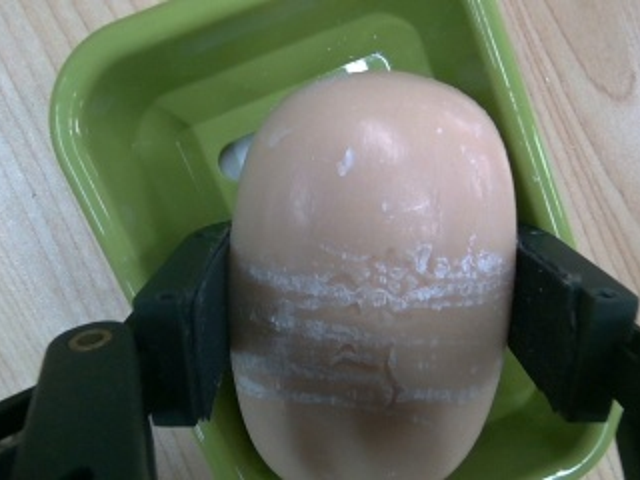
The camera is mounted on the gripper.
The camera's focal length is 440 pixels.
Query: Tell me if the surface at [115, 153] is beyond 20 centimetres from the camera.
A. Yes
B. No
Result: B. No
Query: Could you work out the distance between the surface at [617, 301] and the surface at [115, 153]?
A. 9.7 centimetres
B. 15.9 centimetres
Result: A. 9.7 centimetres
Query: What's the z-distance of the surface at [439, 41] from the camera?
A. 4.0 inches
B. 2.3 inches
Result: A. 4.0 inches
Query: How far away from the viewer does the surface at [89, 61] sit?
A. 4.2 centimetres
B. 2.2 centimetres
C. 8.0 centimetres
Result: C. 8.0 centimetres
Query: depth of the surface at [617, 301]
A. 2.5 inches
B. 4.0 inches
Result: A. 2.5 inches
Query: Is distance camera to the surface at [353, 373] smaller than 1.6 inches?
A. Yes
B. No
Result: B. No
